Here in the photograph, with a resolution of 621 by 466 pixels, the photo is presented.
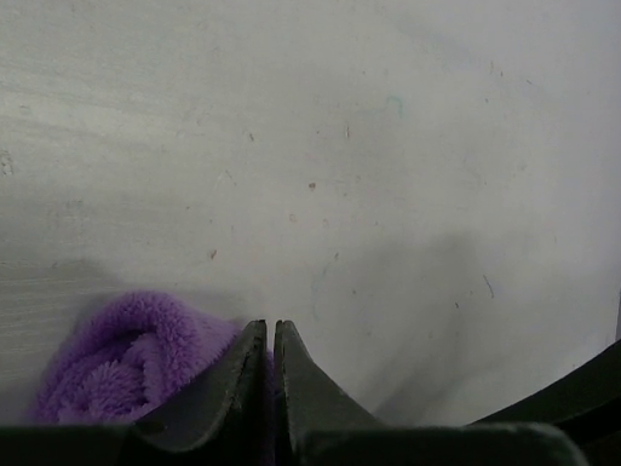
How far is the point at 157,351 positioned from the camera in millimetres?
110

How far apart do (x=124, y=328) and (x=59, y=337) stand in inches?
0.66

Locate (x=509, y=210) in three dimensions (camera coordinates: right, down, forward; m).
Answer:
(0.133, -0.015, 0.321)

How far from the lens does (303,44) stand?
169 mm

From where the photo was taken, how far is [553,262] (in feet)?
1.32

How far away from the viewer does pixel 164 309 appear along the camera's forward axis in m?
0.12

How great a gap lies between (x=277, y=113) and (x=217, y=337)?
8.0cm

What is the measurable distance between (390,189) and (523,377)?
0.802 feet

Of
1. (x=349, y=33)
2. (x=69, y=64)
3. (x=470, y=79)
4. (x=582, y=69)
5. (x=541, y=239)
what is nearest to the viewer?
(x=69, y=64)

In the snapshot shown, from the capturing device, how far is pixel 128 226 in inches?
4.95

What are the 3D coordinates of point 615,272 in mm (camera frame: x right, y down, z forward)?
(380, 50, 591)

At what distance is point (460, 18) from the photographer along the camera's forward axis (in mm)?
251

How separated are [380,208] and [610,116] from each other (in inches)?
16.67

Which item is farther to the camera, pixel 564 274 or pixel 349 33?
pixel 564 274

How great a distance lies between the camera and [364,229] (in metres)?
0.20

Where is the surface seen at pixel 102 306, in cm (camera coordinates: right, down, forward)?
(-5.4, 1.9, 12.0)

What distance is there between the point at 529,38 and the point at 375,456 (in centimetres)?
35.5

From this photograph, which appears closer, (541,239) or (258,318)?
(258,318)

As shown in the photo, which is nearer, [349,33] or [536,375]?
[349,33]

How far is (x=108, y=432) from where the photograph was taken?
0.107 ft

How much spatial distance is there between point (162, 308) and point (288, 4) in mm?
111

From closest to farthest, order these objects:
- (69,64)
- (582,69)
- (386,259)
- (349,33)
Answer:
(69,64) → (349,33) → (386,259) → (582,69)

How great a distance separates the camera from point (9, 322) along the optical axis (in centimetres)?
10.6
